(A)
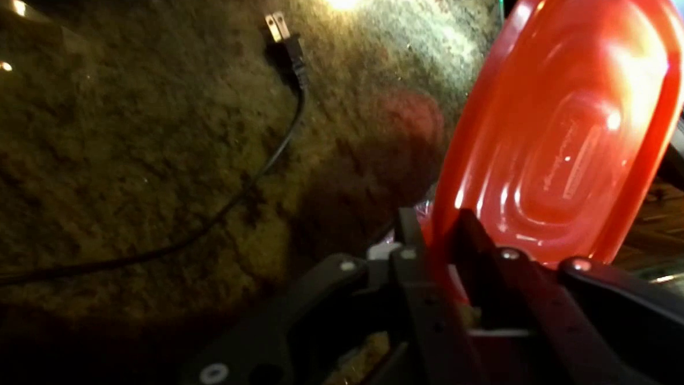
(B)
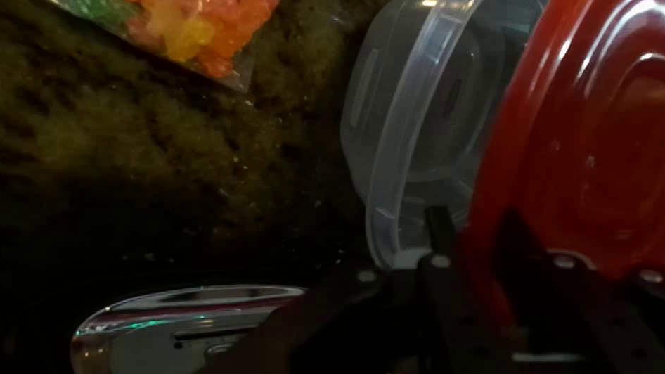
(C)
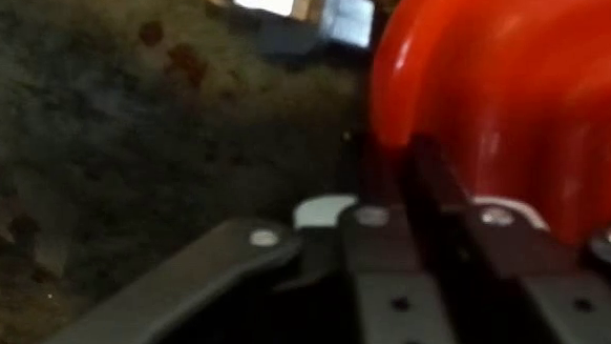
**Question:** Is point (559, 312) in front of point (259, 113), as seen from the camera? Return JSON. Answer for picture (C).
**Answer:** {"answer": true}

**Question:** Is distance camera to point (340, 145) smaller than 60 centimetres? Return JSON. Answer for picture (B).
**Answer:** {"answer": true}

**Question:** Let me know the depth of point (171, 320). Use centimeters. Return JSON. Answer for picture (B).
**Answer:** {"answer_cm": 22.2}

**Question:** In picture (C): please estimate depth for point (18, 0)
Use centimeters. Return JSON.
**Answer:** {"answer_cm": 16.1}

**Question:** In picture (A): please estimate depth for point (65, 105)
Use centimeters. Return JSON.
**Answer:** {"answer_cm": 29.6}

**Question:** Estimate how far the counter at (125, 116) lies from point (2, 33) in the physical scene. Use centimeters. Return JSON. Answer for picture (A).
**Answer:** {"answer_cm": 8.7}

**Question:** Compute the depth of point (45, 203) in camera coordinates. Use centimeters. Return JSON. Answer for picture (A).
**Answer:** {"answer_cm": 30.1}

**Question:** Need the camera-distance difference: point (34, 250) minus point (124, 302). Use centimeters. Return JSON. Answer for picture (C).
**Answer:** {"answer_cm": 8.1}

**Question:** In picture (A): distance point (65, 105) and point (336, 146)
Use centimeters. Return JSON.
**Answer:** {"answer_cm": 18.9}

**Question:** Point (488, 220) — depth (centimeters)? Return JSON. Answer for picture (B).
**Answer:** {"answer_cm": 14.8}

